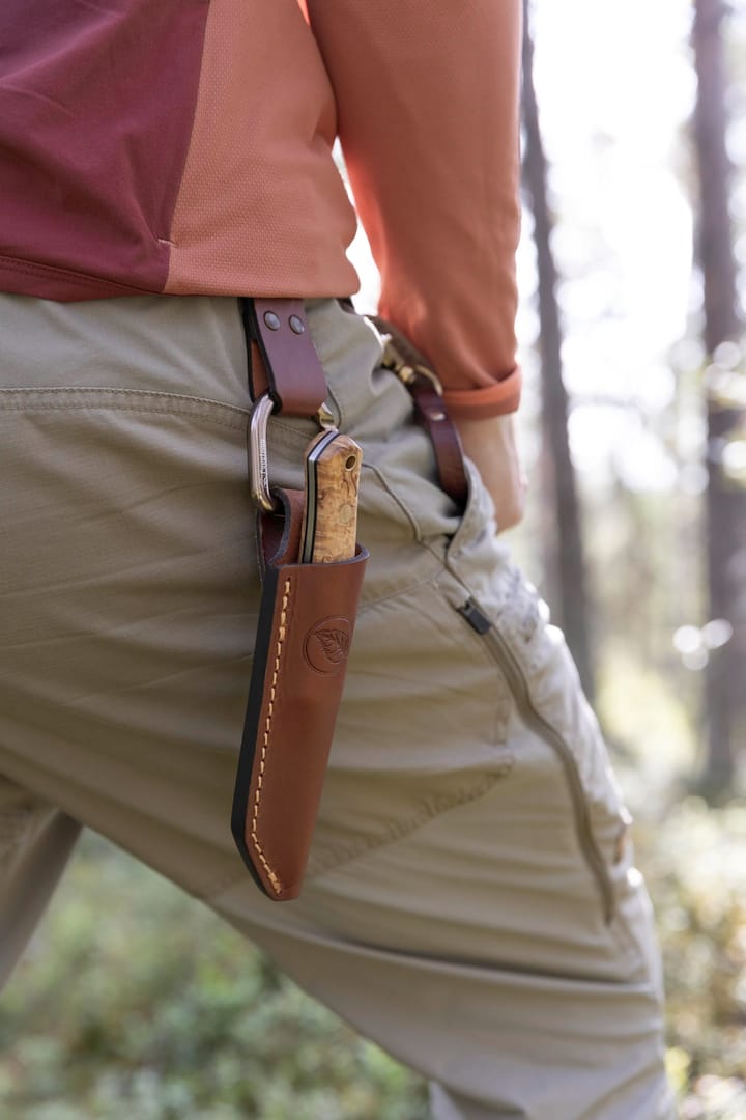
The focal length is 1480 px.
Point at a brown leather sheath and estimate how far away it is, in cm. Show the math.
Position in the image: (289, 641)
Edge pixels: (284, 896), (297, 305)
Size in pixels = sqrt((297 - 284)**2 + (896 - 305)**2) = 591 px
Real size ~ 27.6 cm
Depth = focal length * real size / size in pixels = 1480 * 27.6 / 591 = 69.1 cm
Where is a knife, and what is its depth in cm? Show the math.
Position in the image: (332, 499)
Edge pixels: (325, 562), (336, 431)
Size in pixels = sqrt((336 - 325)**2 + (562 - 431)**2) = 131 px
Real size ~ 6.0 cm
Depth = focal length * real size / size in pixels = 1480 * 6.0 / 131 = 67.8 cm
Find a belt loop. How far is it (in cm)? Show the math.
Position in the image: (284, 355)
Edge pixels: (263, 297), (307, 418)
Size in pixels = sqrt((307 - 263)**2 + (418 - 297)**2) = 129 px
Real size ~ 6.1 cm
Depth = focal length * real size / size in pixels = 1480 * 6.1 / 129 = 70.0 cm
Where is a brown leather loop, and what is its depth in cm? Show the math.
Position in the image: (433, 417)
Edge pixels: (377, 316), (464, 508)
Size in pixels = sqrt((464 - 377)**2 + (508 - 316)**2) = 211 px
Real size ~ 11.4 cm
Depth = focal length * real size / size in pixels = 1480 * 11.4 / 211 = 80.0 cm
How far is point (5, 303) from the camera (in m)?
0.657
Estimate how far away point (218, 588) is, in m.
0.712
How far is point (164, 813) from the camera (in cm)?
75.8
